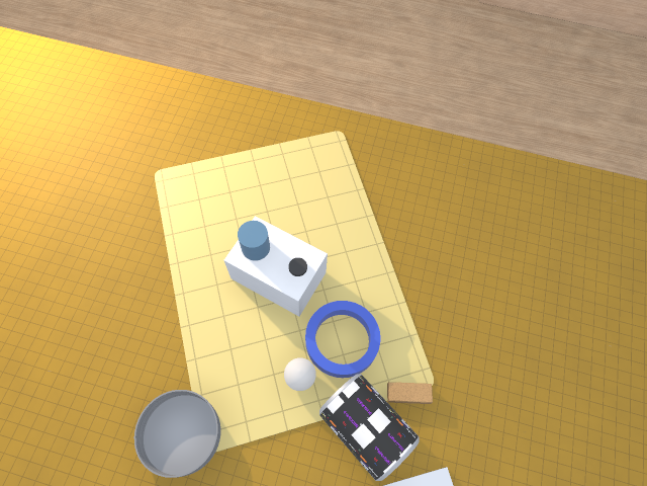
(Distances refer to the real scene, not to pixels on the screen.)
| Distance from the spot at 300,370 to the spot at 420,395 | 16.3 centimetres |
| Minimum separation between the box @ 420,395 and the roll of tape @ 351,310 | 3.3 centimetres |
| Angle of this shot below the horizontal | 65° |
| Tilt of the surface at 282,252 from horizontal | 0° |
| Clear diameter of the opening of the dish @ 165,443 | 10.0 centimetres |
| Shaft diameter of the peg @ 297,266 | 2.5 centimetres |
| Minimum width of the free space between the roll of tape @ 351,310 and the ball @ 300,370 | 0.4 centimetres |
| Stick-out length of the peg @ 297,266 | 0.7 centimetres |
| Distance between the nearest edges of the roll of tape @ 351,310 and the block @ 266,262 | 1.8 centimetres |
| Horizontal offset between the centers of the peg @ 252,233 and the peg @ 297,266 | 6.6 centimetres |
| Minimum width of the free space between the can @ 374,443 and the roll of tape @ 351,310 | 0.6 centimetres |
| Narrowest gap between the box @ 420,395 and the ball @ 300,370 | 9.8 centimetres |
